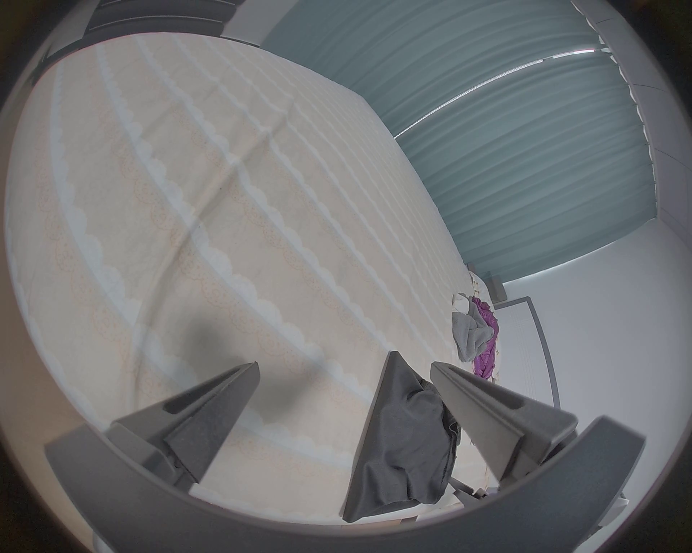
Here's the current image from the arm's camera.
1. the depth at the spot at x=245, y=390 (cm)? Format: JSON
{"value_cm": 8.0}
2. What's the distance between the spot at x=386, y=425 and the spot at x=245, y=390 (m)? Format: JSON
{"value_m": 0.189}
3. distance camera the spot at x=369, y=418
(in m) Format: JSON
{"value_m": 0.185}
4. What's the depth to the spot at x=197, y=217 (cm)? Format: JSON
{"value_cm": 12.2}
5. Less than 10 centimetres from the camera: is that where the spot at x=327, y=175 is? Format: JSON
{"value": false}
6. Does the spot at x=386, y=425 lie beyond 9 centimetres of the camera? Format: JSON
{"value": true}
